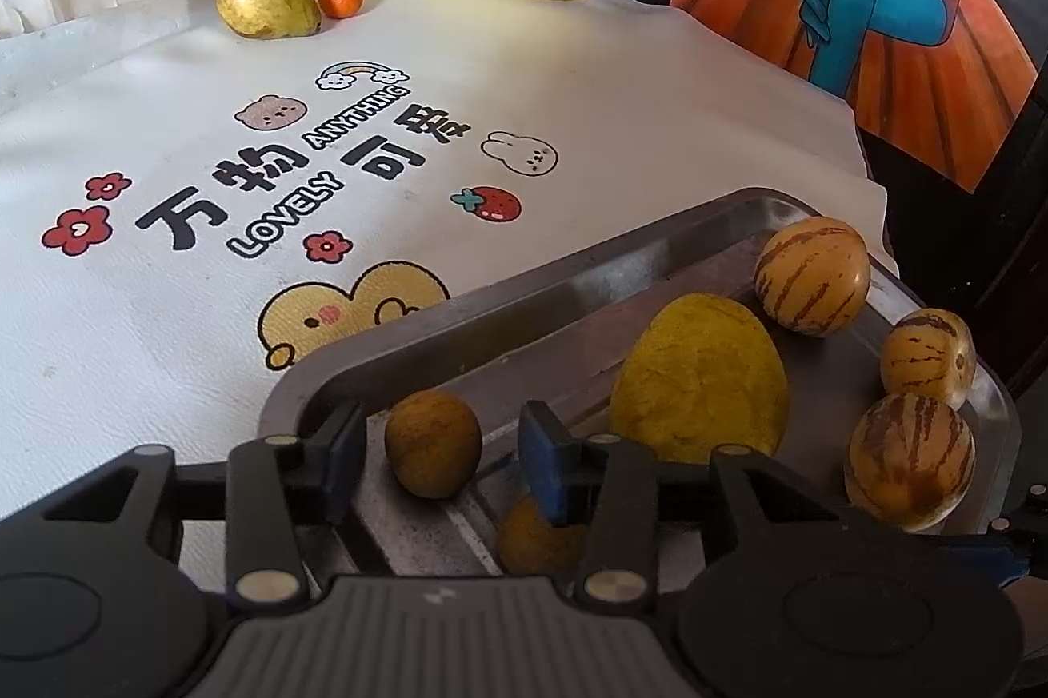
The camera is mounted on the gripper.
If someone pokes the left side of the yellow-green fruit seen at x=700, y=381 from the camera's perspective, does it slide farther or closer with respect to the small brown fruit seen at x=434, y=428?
farther
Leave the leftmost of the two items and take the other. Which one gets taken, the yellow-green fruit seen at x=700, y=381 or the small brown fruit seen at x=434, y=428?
the yellow-green fruit
